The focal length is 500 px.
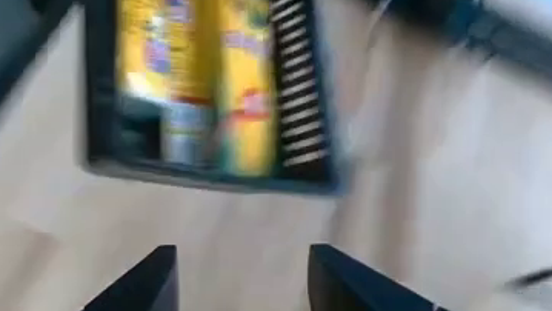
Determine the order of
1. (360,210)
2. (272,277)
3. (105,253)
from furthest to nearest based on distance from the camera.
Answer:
1. (360,210)
2. (272,277)
3. (105,253)

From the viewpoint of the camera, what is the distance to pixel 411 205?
0.527 metres

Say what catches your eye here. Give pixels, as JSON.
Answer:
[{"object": "tray", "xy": [303, 83]}]

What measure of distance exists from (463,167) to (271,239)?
0.245m

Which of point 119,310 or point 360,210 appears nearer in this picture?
point 119,310

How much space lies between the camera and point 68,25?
47.9 centimetres

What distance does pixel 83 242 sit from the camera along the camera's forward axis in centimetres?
39.4

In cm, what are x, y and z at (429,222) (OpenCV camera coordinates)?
(15.2, 6.8, 52.5)

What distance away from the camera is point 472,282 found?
51.1cm

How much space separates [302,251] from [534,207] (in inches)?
11.18

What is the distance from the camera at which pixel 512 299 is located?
20.43 inches

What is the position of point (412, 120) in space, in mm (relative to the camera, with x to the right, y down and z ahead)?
(148, -37, 578)

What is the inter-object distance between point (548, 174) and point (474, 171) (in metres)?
0.099

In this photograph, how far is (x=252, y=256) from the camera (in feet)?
1.452

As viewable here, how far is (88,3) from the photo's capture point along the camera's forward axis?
19.4 centimetres

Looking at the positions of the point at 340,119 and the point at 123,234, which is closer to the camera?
the point at 123,234

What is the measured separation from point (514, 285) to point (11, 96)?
0.519m

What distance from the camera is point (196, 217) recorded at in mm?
439
